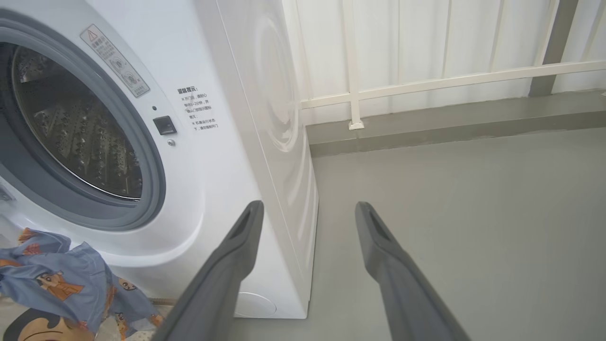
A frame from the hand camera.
I'm checking: point (160, 146) further than 74 centimeters from the camera? Reply YES or NO.
Answer: NO
I'm checking: point (449, 200) further than 100 centimeters from the camera? Reply YES or NO.
Answer: NO
I'm checking: point (399, 116) further than 61 centimeters from the camera? Reply YES or NO.
Answer: YES
I'm checking: point (310, 61) further than 180 centimeters from the camera? Reply YES or NO.
Answer: NO
I'm checking: point (564, 252) further than 20 centimeters from the camera? Reply YES or NO.
Answer: YES
I'm checking: point (307, 15) further than 60 centimeters from the camera? Reply YES or NO.
Answer: YES
